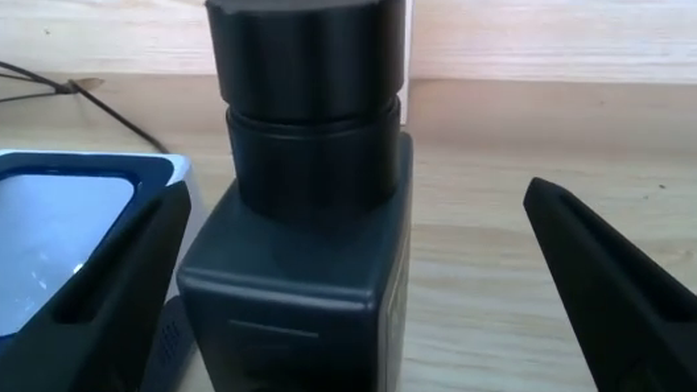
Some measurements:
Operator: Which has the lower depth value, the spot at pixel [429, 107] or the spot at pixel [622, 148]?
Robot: the spot at pixel [622, 148]
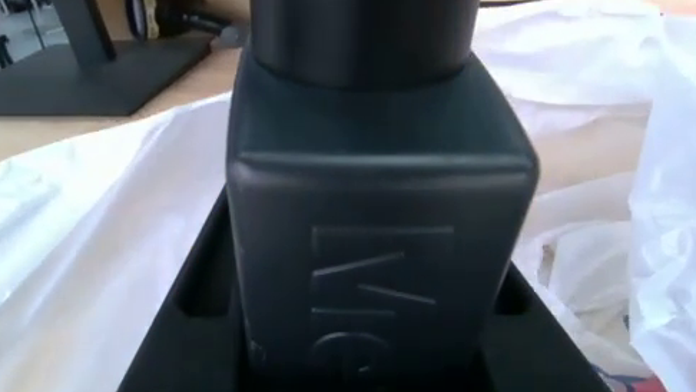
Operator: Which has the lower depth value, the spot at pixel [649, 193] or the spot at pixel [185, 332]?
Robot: the spot at pixel [185, 332]
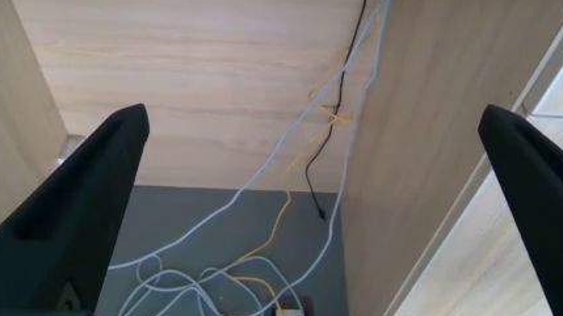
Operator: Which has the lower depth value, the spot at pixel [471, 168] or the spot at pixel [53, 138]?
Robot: the spot at pixel [471, 168]
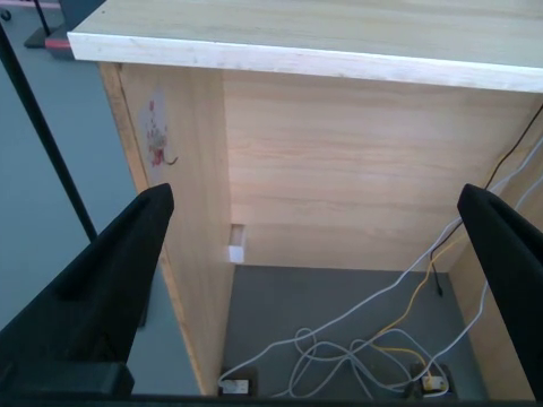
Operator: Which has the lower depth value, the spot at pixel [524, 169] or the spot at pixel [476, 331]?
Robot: the spot at pixel [524, 169]
